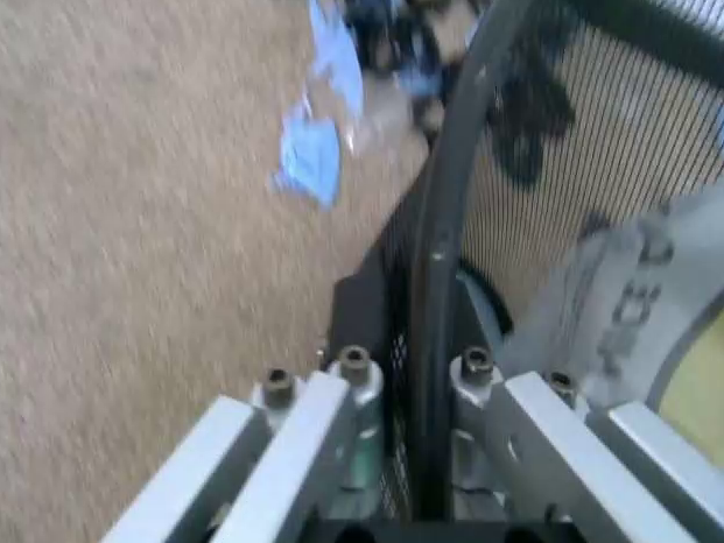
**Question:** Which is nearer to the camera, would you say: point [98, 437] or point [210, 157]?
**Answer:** point [98, 437]

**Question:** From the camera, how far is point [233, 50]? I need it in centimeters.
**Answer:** about 33.9 cm

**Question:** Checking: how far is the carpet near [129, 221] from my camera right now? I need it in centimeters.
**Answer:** about 30.0 cm

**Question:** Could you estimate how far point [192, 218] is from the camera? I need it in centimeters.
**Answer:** about 31.3 cm

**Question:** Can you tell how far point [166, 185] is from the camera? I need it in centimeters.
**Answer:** about 31.0 cm

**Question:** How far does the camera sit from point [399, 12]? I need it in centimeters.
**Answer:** about 37.4 cm

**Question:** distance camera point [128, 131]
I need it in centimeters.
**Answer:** about 30.8 cm

